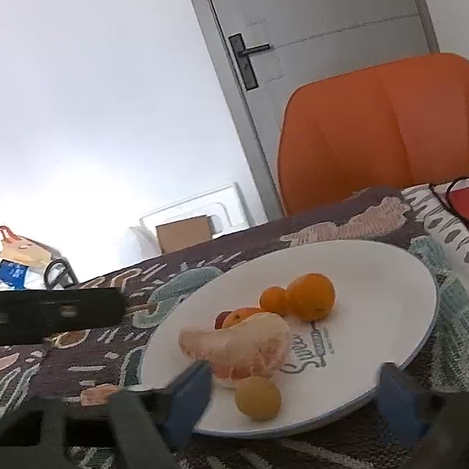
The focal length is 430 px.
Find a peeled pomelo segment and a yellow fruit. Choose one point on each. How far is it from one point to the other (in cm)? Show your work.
Peeled pomelo segment: at (239, 347), depth ≈ 26.3 cm
Yellow fruit: at (258, 396), depth ≈ 23.8 cm
Gap in the image plane ≈ 2.8 cm
Depth gap = 26.3 - 23.8 = 2.5 cm
Distance = sqrt(gap in the image plane^2 + depth gap^2) = sqrt(2.8^2 + 2.5^2) = 3.8 cm
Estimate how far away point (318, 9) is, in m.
1.45
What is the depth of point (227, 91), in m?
1.58
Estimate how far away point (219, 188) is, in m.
1.77
